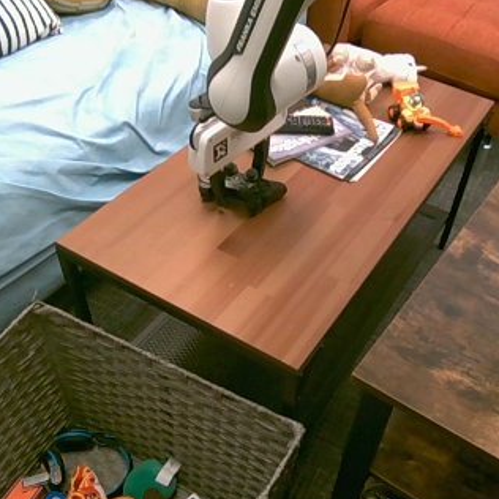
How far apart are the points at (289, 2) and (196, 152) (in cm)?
30.4
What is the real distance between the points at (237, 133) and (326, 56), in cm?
19.4
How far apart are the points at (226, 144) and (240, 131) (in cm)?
3.5
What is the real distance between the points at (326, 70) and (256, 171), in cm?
27.8
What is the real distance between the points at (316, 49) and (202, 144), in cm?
21.2
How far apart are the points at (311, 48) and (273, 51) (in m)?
0.12
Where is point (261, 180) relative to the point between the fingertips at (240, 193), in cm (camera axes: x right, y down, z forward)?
3.5, -2.4, 1.1
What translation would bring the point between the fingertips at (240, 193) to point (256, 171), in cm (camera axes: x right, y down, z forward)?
2.7, -3.9, 0.4
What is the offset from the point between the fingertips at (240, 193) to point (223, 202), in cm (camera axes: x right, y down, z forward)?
-2.6, 2.1, -3.6
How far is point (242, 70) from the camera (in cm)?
74.1
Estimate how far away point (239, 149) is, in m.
0.97
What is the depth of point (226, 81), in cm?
75.9
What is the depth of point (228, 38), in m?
0.82
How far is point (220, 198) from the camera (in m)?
1.03
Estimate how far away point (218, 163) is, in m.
0.95
